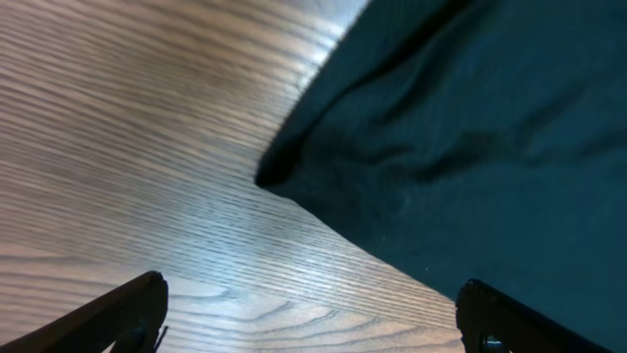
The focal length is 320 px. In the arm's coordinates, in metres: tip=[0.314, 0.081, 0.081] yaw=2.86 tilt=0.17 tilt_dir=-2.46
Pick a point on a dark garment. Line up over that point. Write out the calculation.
Dark garment: pixel (447, 150)
Going straight down, the gripper lands at: (298, 188)
Offset right in the image ≈ 0.085 m
Offset up in the image ≈ 0.020 m
Image right, in the arm's axes = (cos(yaw), sin(yaw)) = (cos(2.86), sin(2.86)) = (-0.961, 0.278)
Image up, in the arm's axes = (-sin(yaw), cos(yaw)) = (-0.278, -0.961)
Move = offset right · image right + offset up · image up = 0.085 · (-0.961, 0.278) + 0.020 · (-0.278, -0.961) = (-0.087, 0.004) m
New position = tip + move = (0.314, 0.081) + (-0.087, 0.004) = (0.227, 0.085) m
Length of the move = √((-0.087)² + 0.004²) = 0.087 m
Lined up before the move (within 0.02 m)? 0.087 ≥ 0.02, so no
